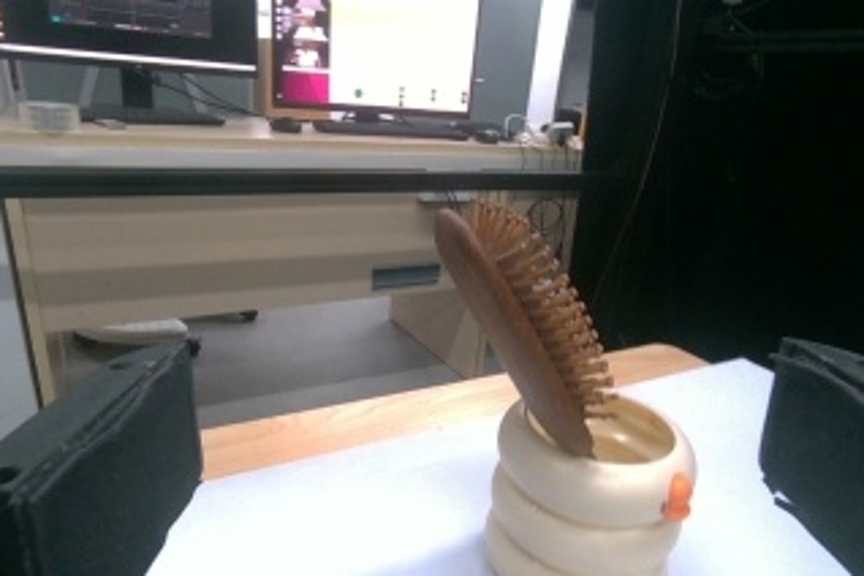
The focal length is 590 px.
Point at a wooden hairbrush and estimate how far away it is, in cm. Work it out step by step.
Position in the image: (517, 292)
Endpoints: (495, 348), (577, 299)
Size in the image = √((577 - 495)² + (348 - 299)²) = 96 px
True size ≈ 4.0 cm
Distance from the camera = focal length · true size / size in the image = 590 · 4.0 / 96 = 24.6 cm
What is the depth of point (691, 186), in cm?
144.9
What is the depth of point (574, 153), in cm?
168.9
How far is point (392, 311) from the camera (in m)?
2.284
